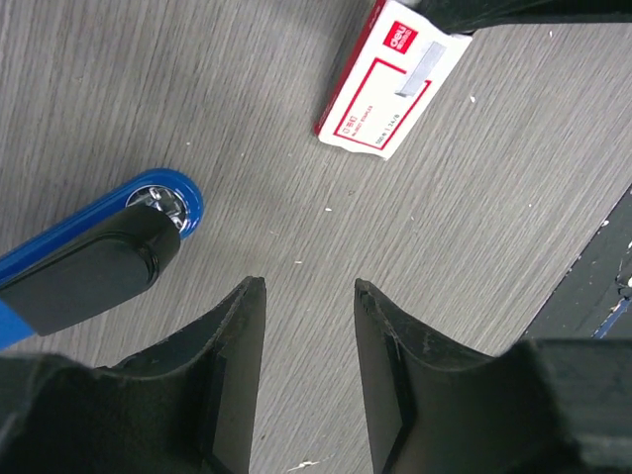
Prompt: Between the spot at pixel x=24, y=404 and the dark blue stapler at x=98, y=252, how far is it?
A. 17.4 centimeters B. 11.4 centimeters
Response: B

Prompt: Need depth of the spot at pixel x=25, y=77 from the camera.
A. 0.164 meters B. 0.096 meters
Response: A

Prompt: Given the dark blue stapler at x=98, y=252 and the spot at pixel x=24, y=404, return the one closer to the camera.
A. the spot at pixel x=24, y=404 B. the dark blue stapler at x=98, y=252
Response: A

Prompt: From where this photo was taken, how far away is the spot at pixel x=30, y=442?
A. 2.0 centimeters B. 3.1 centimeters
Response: B

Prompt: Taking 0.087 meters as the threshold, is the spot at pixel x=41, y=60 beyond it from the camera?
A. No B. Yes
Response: B

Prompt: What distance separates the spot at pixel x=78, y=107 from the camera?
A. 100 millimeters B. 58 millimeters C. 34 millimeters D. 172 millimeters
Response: D

